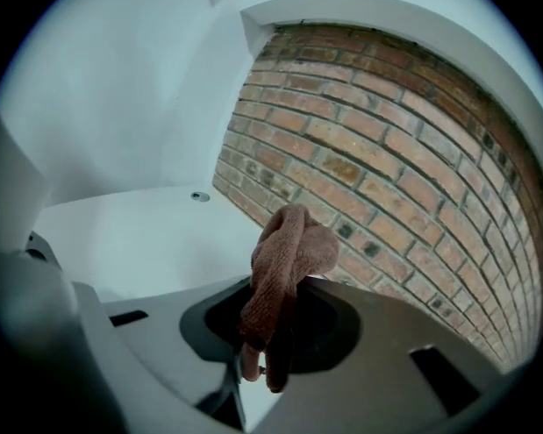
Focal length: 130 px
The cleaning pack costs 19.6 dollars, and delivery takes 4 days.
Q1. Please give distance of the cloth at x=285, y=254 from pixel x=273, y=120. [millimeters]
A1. 402 millimeters.

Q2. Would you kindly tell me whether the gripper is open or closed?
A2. The gripper appears to be closed on the item it is holding.

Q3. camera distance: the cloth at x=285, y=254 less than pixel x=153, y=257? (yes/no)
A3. Yes.

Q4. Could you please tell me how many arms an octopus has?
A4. An octopus has eight arms.

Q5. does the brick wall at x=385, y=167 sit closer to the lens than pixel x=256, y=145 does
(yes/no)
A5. Yes.

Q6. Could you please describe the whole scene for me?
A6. A reddish-brown cloth is bunched up at the end of a pale gripper with dark parts, near the middle of the view. Behind it are a brick wall and smooth white surfaces, with a small round fitting on one of them. The corners of the picture are dark, and the view looks tilted and curved.

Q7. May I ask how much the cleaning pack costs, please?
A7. The cleaning pack costs 19.6 dollars.

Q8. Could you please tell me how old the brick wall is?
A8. Sorry, the photo can't tell me that.

